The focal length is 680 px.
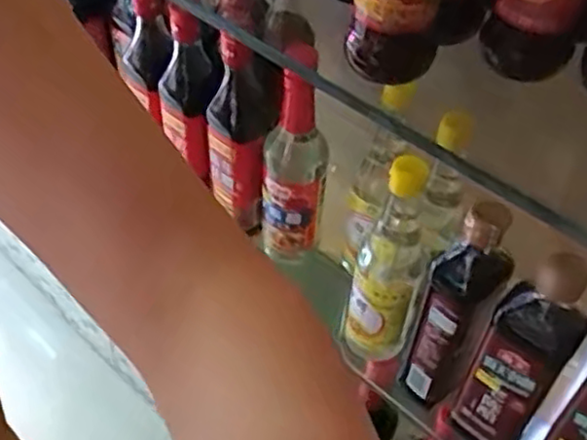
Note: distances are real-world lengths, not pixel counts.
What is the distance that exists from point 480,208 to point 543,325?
9.6cm

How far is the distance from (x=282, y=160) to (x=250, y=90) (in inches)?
3.73

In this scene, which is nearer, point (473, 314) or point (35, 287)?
point (473, 314)

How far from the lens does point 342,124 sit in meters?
0.93

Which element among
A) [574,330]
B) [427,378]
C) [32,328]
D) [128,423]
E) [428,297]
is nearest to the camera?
[574,330]

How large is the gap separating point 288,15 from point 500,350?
1.436ft

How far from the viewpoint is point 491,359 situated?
53.7 cm

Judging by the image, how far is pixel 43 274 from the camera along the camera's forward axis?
5.275 feet

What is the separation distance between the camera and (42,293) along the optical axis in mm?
1698

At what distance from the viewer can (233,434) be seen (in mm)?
260

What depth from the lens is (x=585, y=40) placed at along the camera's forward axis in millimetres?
454

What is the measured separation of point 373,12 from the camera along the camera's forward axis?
440 millimetres

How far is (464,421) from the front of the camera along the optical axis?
620 millimetres

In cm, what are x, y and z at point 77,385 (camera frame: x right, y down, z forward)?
(-51.1, 39.0, 159.4)

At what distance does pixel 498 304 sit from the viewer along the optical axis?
50.5cm

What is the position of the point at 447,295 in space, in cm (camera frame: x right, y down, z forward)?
(12.2, 6.0, 53.6)

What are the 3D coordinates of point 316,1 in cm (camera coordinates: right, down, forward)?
(2.5, -23.2, 72.0)

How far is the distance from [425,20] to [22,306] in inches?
69.80

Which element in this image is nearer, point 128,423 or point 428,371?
point 428,371

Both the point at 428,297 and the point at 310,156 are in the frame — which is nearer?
the point at 428,297

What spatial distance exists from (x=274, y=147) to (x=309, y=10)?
0.592ft

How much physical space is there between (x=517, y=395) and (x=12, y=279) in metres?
1.61

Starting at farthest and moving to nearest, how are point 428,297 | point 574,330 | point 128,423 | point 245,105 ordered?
point 128,423, point 245,105, point 428,297, point 574,330
